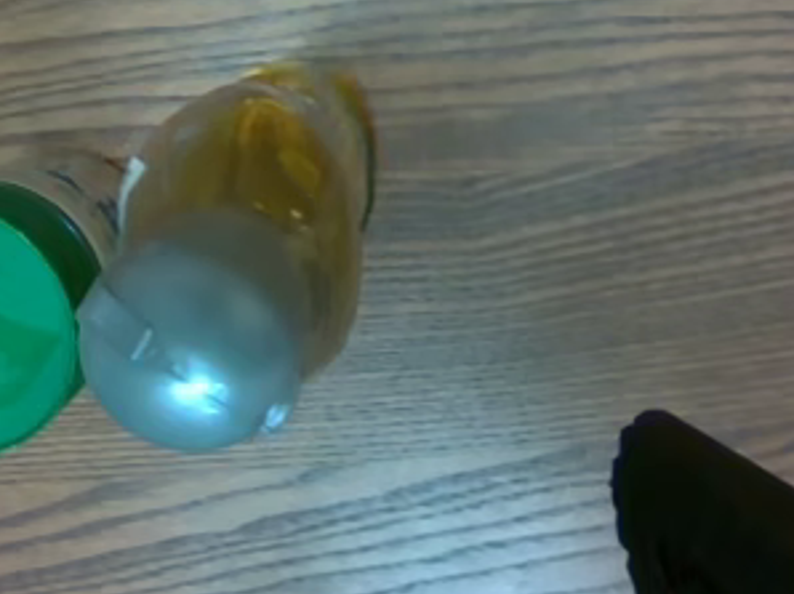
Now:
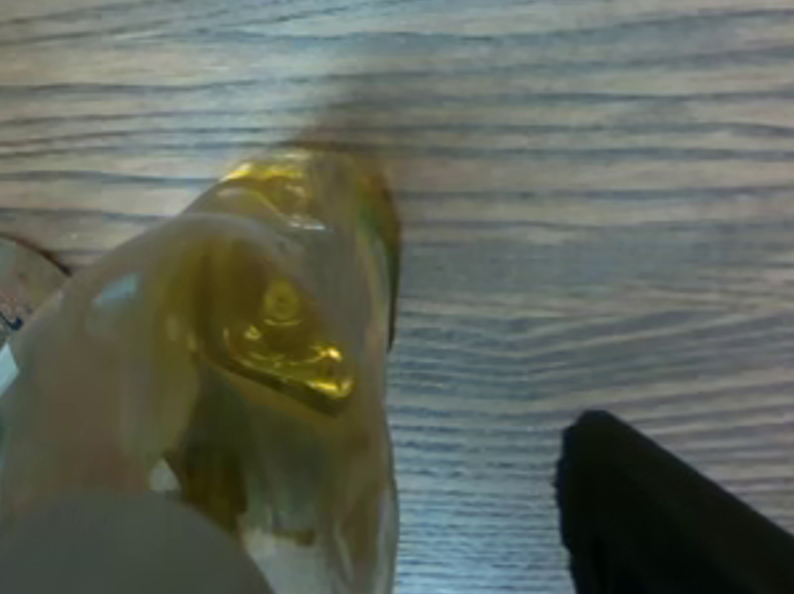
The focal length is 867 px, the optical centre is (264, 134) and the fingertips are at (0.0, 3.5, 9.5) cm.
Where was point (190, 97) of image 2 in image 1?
[208, 32]
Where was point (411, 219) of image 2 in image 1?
[381, 110]
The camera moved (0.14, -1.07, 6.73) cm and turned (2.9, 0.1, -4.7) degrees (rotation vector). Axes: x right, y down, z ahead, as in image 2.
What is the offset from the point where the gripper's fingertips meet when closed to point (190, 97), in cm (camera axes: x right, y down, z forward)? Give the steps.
In image 1: (208, 32)
Lens distortion: small
With the camera's turn undone = (208, 32) rotated by (-2.9, -0.1, 4.7) degrees = (213, 72)
Disparity in y = 72 - 97 = -25 px
Pixels from centre = 72 - 134 = -62 px
Depth = (focal length × move down - pixels from centre × move ahead) / disparity = (867 × (-1.07) - (-62) × 6.73) / (-25) = (-927.69 - (-417.26)) / (-25) = -510.43 / (-25) = 20.4 cm
Right of the camera = (x - centre x) × depth / focal length = (190 - 264) × 20.4 / 867 = -1.7 cm
Down from the camera = (y - centre y) × depth / focal length = (97 - 134) × 20.4 / 867 = -0.9 cm
Offset = (right, down, depth) - fingertips = (-1.7, -0.9, 20.4) - (0.0, 3.5, 9.5) = (-1.7, -4.4, 10.9) cm
Would closing now pinch that exact spot? no
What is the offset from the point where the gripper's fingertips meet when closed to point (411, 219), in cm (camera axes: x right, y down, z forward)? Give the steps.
In image 1: (381, 110)
Lens distortion: small
With the camera's turn undone = (381, 110) rotated by (-2.9, -0.1, 4.7) degrees = (379, 163)
Disparity in y = 163 - 219 = -56 px
Pixels from centre = 163 - 134 = 29 px
Depth = (focal length × move down - pixels from centre × move ahead) / disparity = (867 × (-1.07) - 29 × 6.73) / (-56) = (-927.69 - 195.17) / (-56) = -1122.86 / (-56) = 20.1 cm
Right of the camera = (x - centre x) × depth / focal length = (411 - 264) × 20.1 / 867 = 3.4 cm
Down from the camera = (y - centre y) × depth / focal length = (219 - 134) × 20.1 / 867 = 2.0 cm
Offset = (right, down, depth) - fingertips = (3.4, 2.0, 20.1) - (0.0, 3.5, 9.5) = (3.4, -1.5, 10.6) cm
Would closing now pinch that exact spot? no
